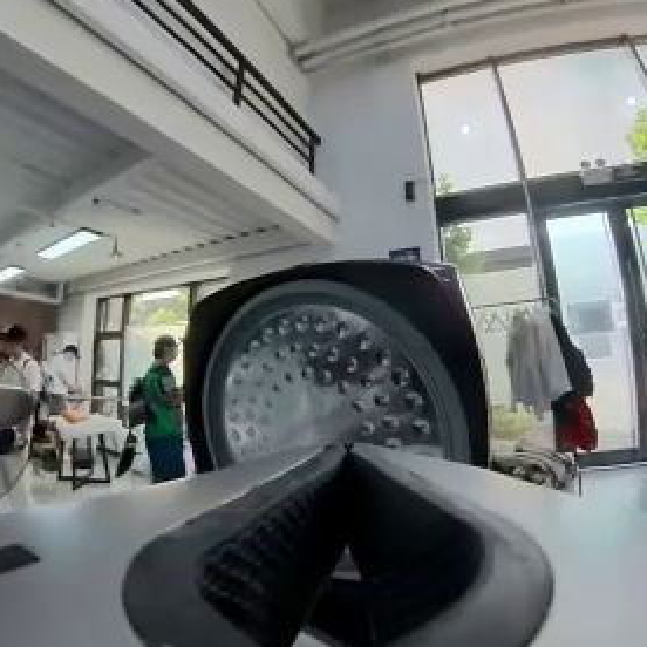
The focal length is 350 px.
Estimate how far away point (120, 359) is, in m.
4.89
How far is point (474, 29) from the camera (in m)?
3.46
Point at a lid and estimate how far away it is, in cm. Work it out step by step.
Location: (319, 362)
Edges: (336, 263), (337, 427)
Span in the image = sqrt((337 - 336)^2 + (427 - 263)^2) = 164 px
True span ≈ 12.1 cm
Distance from the camera = focal length * true span / span in the image = 350 * 12.1 / 164 = 25.8 cm
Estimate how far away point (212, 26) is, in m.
2.32
